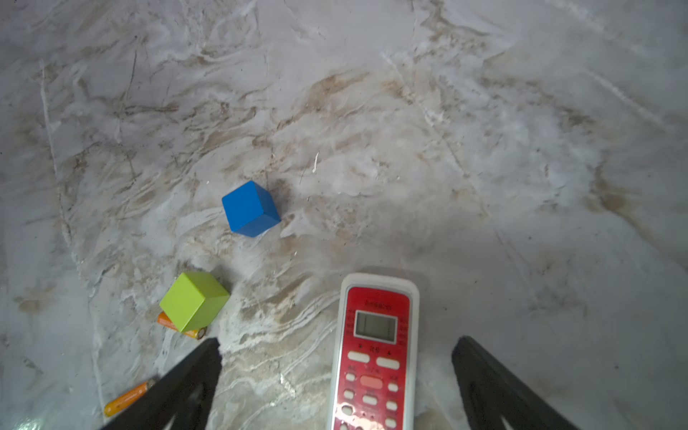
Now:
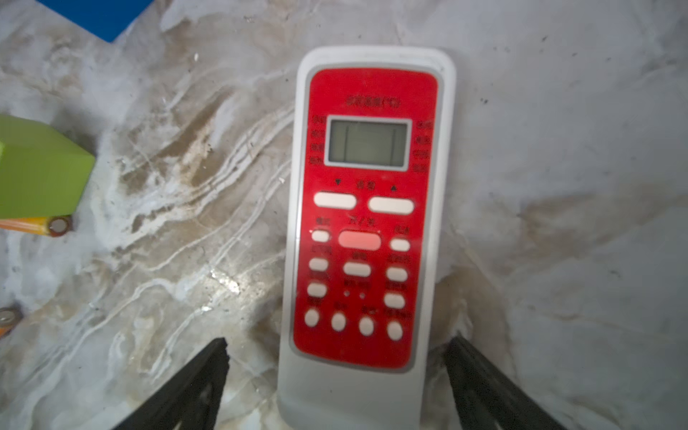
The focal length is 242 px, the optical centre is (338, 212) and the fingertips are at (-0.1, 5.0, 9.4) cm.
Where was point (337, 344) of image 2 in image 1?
out of view
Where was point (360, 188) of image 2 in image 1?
[371, 351]
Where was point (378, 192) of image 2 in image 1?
[381, 354]
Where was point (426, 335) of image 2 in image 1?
out of view
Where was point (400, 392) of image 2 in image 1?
out of view
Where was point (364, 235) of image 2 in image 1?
[374, 379]
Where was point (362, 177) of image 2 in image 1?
[373, 345]
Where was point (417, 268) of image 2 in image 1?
[402, 403]
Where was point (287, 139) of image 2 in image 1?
[336, 307]
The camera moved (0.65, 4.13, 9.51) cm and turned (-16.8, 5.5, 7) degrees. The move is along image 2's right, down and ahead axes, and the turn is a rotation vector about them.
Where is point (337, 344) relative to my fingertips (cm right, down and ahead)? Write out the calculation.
In image 1: out of view, so can't triangulate
Depth ≈ 8.6 cm
Right of the camera ≈ 0.0 cm
Down from the camera ≈ 4.4 cm
From the fingertips = (right, down, depth) - fingertips = (0.0, 4.4, 8.6) - (-0.1, 5.0, 9.4) = (0.1, -0.6, -0.8) cm
Would closing now pinch that exact spot? yes
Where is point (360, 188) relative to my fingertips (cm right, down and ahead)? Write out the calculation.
In image 1: (371, 351)
Lens distortion: small, but non-square pixels can throw off triangulation
Depth ≈ 8.4 cm
Right of the camera = (x - centre x) × depth / focal length = (360 - 338) × 8.4 / 242 = 0.8 cm
Down from the camera = (y - centre y) × depth / focal length = (188 - 212) × 8.4 / 242 = -0.8 cm
From the fingertips = (right, down, depth) - fingertips = (0.8, -0.8, 8.4) - (-0.1, 5.0, 9.4) = (0.9, -5.8, -1.0) cm
Would closing now pinch that exact spot? no
